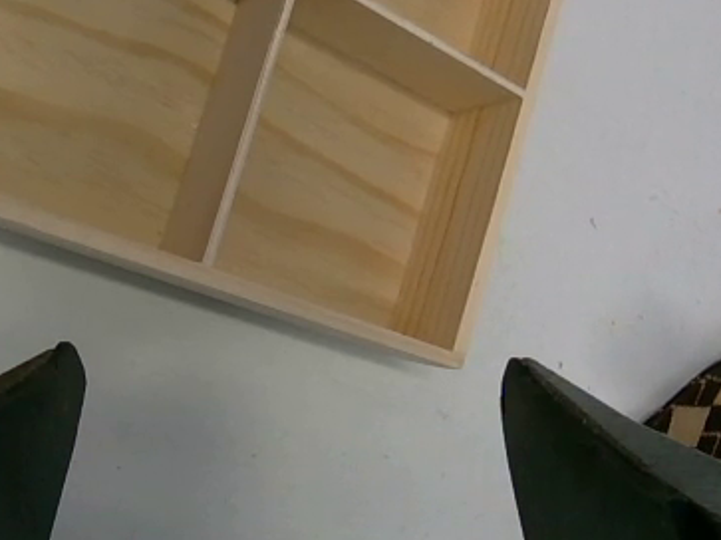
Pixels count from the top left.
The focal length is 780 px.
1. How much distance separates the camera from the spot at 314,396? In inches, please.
Somewhere near 12.8 in.
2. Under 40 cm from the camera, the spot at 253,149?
yes
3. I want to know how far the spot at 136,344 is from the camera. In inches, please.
11.2 in.
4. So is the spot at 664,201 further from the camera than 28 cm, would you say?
yes
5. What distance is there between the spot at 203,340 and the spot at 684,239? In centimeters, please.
The distance is about 29.1 cm.
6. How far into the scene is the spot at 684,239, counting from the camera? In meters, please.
I'd say 0.450 m.
